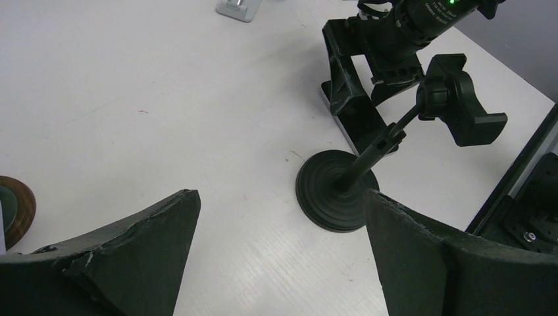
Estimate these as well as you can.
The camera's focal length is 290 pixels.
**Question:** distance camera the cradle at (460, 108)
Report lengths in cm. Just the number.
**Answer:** 17.9

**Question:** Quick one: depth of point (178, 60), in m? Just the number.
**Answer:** 0.432

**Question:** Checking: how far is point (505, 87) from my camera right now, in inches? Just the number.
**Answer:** 21.1

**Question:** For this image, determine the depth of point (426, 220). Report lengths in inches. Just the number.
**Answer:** 3.9

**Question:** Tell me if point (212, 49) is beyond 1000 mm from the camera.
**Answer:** Nope.

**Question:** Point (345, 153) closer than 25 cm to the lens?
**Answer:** Nope.

